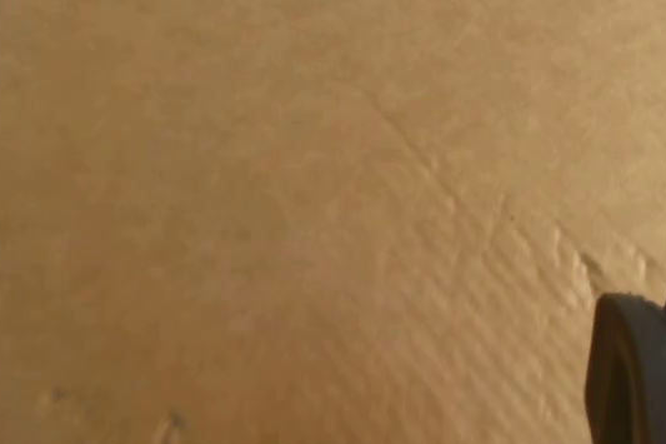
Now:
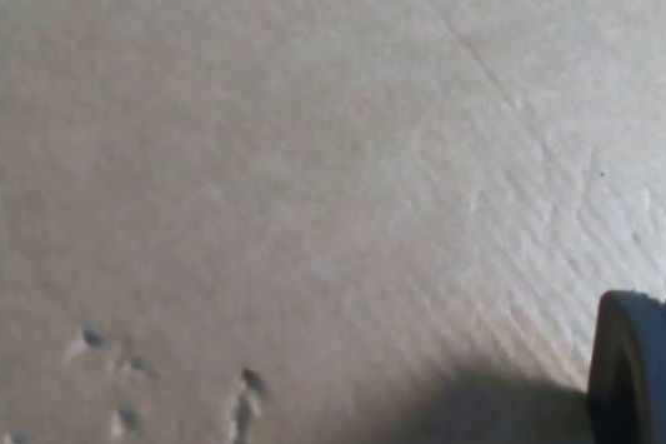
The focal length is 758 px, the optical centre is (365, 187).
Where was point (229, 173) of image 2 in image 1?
[169, 256]
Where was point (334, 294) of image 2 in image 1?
[250, 345]
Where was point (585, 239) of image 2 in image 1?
[489, 279]
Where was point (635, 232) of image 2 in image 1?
[541, 267]
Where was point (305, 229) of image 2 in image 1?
[229, 294]
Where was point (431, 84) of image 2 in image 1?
[352, 159]
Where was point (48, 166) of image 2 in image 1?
[31, 266]
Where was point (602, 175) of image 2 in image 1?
[512, 219]
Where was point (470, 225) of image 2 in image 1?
[377, 277]
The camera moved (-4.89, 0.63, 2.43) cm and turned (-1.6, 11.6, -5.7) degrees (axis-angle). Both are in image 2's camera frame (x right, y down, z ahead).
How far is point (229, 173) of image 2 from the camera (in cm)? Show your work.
Same point in image 1: (169, 256)
Lens distortion: small
Corrected for the turn = (169, 256) rotated by (1.6, -11.6, 5.7) degrees = (-11, 210)
Parallax in x = -11 − 229 = -240 px
Pixels from centre = -11 − 365 = -376 px
Depth = (focal length × move right − pixels from centre × move ahead) / parallax = (758 × (-4.89) − (-376) × 2.43) / (-240) = (-3706.62 − (-913.68)) / (-240) = -2792.94 / (-240) = 11.6 cm
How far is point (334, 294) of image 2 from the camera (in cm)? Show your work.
Same point in image 1: (250, 345)
Lens distortion: small
Corrected for the turn = (250, 345) rotated by (1.6, -11.6, 5.7) degrees = (72, 310)
Parallax in x = 72 − 334 = -262 px
Pixels from centre = 72 − 365 = -293 px
Depth = (focal length × move right − pixels from centre × move ahead) / parallax = (758 × (-4.89) − (-293) × 2.43) / (-262) = (-3706.62 − (-711.99)) / (-262) = -2994.63 / (-262) = 11.4 cm
